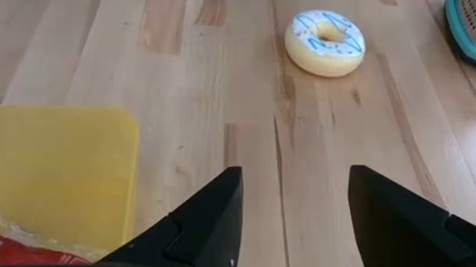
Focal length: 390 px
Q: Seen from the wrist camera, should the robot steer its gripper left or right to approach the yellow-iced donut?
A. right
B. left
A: A
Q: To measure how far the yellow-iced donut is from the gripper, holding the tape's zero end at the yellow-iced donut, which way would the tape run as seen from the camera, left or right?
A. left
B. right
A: A
